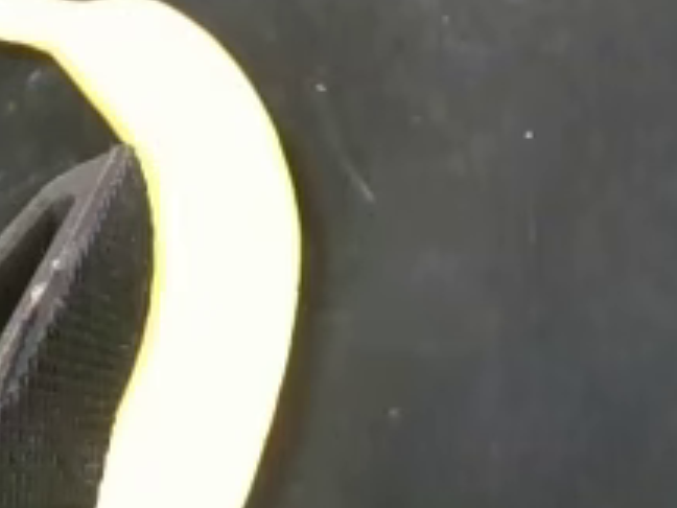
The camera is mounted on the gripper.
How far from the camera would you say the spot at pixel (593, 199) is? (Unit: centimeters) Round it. 30cm.
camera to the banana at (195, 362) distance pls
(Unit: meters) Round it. 0.23m.
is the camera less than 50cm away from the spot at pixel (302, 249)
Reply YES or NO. YES.
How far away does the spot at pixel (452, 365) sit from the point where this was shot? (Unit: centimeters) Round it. 27cm.
